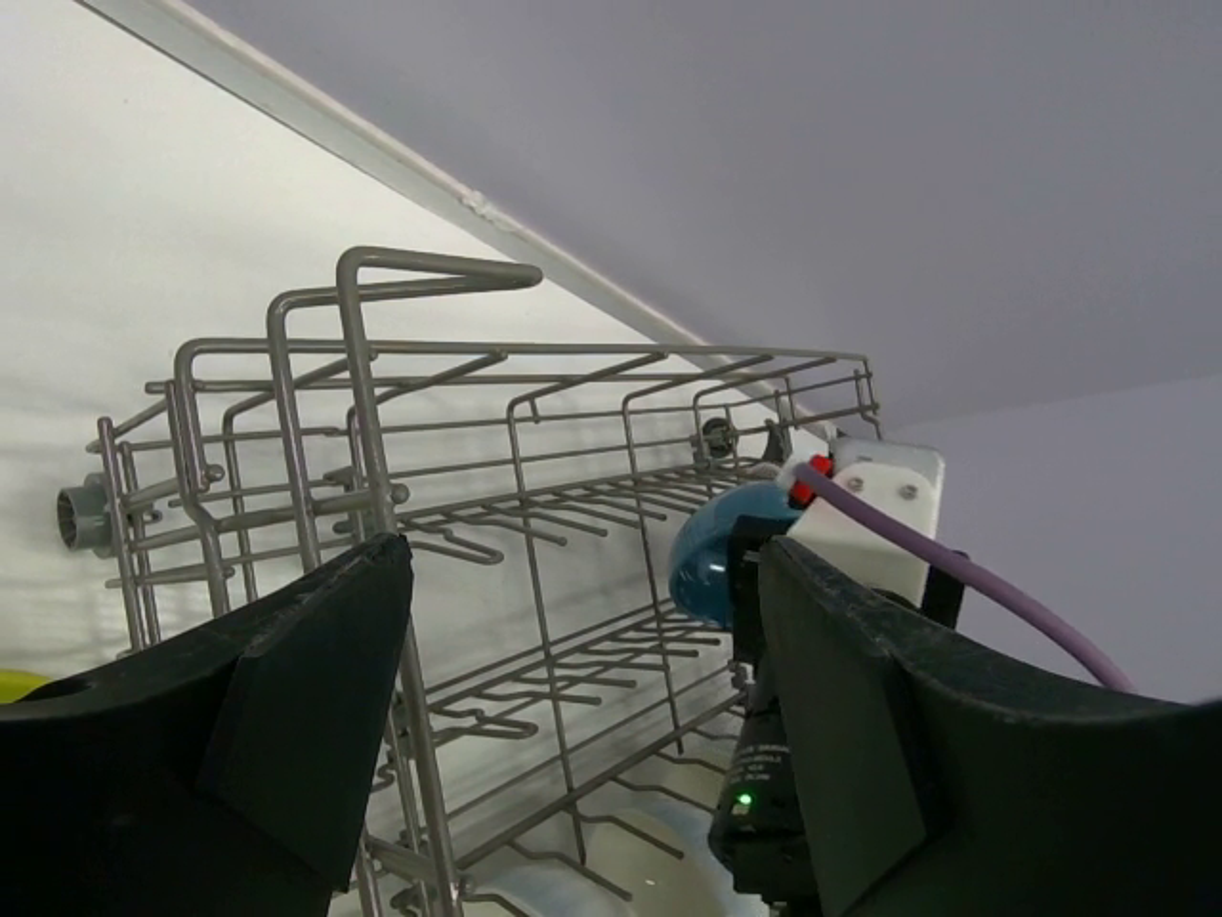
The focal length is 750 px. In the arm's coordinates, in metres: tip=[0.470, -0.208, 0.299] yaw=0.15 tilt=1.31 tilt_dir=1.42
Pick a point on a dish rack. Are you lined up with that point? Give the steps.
Dish rack: pixel (617, 440)
Where the gripper would land if lowered vertically: (144, 629)
Offset right in the image ≈ 0.303 m
Offset up in the image ≈ 0.160 m
Image right, in the arm's axes = (cos(yaw), sin(yaw)) = (cos(0.15), sin(0.15)) = (0.989, 0.149)
Image up, in the arm's axes = (-sin(yaw), cos(yaw)) = (-0.149, 0.989)
Move = offset right · image right + offset up · image up = 0.303 · (0.989, 0.149) + 0.160 · (-0.149, 0.989) = (0.276, 0.203) m
New position = tip + move = (0.470, -0.208) + (0.276, 0.203) = (0.746, -0.005) m
Distance to move = √(0.276² + 0.203²) = 0.343 m
Lined up (within 0.02 m)? 0.343 ≥ 0.02, so no
